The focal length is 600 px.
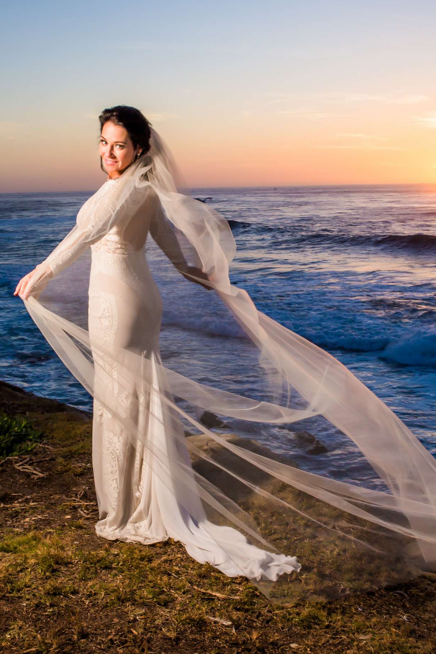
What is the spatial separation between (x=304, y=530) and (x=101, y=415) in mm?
1336

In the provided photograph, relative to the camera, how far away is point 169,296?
390 centimetres

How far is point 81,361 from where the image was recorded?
3.43 metres

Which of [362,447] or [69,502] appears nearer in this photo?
[362,447]

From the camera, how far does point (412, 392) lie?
8144 mm

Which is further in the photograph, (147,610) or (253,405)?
(253,405)

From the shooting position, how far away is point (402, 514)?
334 cm

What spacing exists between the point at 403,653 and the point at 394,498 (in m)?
0.87

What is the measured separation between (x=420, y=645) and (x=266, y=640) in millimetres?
694

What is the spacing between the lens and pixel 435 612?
9.80ft

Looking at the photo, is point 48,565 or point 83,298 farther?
point 83,298

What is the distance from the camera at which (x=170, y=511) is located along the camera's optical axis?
3473 millimetres

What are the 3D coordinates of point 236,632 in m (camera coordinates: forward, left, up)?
(2.78, -0.09, -1.40)

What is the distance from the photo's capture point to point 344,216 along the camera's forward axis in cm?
3675

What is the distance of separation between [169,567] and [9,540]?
966 mm

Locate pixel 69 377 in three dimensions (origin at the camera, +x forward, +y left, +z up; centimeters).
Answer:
(829, 203, -69)

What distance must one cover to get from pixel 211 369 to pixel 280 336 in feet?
1.65

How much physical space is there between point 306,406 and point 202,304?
93cm

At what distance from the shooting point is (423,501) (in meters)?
3.35

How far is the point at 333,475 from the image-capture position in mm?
3755

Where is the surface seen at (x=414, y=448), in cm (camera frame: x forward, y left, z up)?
(338, -111, -69)
